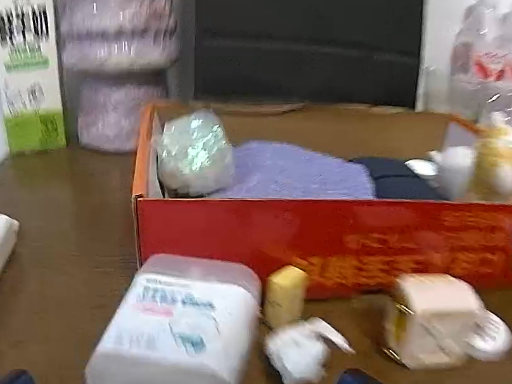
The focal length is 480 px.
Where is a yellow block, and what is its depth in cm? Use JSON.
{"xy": [286, 293], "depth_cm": 24.9}
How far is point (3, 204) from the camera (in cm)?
40.9
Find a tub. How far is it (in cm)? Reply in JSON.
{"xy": [175, 343], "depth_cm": 19.2}
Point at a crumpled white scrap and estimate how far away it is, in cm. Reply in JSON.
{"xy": [299, 353], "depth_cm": 21.2}
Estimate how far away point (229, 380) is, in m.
0.185
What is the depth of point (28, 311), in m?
0.276
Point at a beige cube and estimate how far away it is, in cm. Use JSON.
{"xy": [432, 318], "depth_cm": 21.2}
